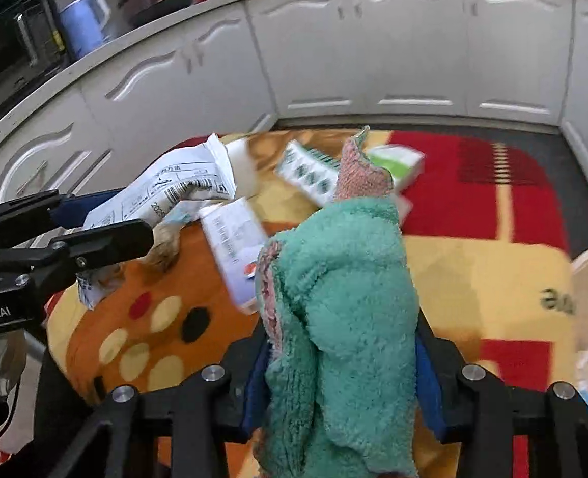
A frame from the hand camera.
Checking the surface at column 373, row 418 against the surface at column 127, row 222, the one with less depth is the surface at column 373, row 418.
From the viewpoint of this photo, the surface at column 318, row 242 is 0.101 meters away.
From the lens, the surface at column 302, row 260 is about 0.099 meters away.
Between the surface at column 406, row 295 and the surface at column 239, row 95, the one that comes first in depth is the surface at column 406, row 295.
